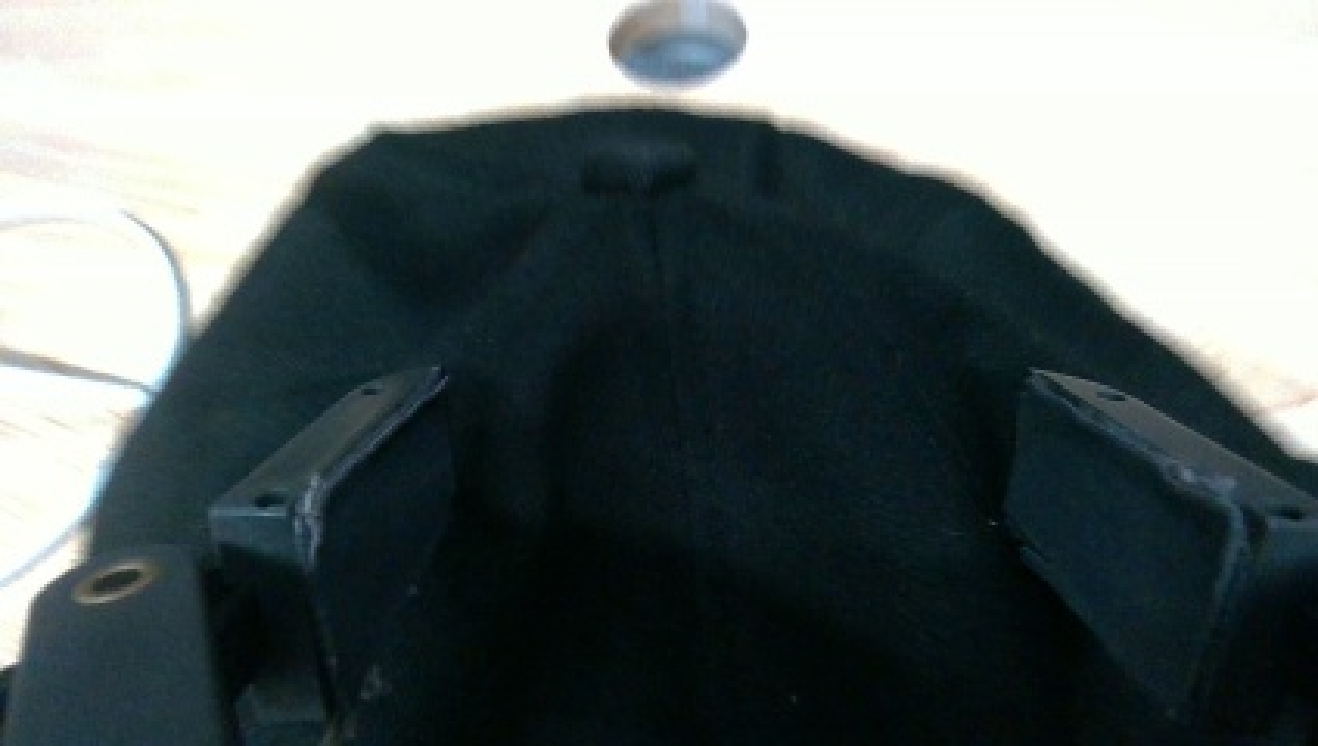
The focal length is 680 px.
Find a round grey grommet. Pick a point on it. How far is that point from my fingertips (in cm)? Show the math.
Where the fingertips would meet: pixel (711, 411), depth ≈ 11.2 cm
Round grey grommet: pixel (676, 35), depth ≈ 26.5 cm
Forward = object depth − fingertip depth = 26.5 − 11.2 = 15.3 cm
Right of the fingertips ≈ -0.2 cm
Down from the fingertips ≈ -13.9 cm
Total distance = √(forward² + right² + down²) = √(15.3² + (-0.2)² + (-13.9)²) = 20.7 cm
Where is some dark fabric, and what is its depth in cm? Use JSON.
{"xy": [732, 405], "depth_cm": 14.7}
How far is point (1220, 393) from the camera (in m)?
0.156
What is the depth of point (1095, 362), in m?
0.160
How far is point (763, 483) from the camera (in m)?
0.131
